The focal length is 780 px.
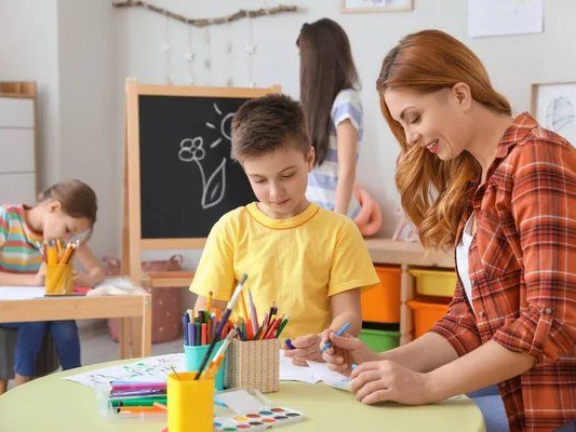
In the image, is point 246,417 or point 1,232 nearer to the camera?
point 246,417

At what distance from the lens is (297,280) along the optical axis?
1.63 meters

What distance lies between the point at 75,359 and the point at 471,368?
1.88m

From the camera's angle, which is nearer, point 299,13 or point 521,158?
point 521,158

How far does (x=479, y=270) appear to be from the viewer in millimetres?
1224

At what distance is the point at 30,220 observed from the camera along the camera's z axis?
2.72m

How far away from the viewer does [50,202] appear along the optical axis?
8.72 ft

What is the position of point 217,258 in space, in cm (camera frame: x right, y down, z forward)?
(-15, 9, 167)

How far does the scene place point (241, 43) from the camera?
4.06m

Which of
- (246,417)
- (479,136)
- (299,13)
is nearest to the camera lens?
(246,417)

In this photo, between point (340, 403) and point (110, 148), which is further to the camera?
point (110, 148)

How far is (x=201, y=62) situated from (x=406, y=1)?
1.16 meters

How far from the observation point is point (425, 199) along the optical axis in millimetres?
1467

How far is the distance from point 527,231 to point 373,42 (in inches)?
107

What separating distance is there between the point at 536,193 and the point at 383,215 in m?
2.60

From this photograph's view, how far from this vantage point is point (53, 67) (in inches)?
156

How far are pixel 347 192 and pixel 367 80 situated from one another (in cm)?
120

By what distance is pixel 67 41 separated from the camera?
13.2 ft

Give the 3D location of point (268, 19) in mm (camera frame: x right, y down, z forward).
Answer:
(-99, -1002, 3981)

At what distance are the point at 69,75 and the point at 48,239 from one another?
1.64 meters

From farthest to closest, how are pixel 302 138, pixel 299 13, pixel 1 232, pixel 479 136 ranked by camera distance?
pixel 299 13, pixel 1 232, pixel 302 138, pixel 479 136

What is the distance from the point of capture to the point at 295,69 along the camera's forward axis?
3926mm

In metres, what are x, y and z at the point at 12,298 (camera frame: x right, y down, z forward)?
(-0.76, 0.23, 2.15)
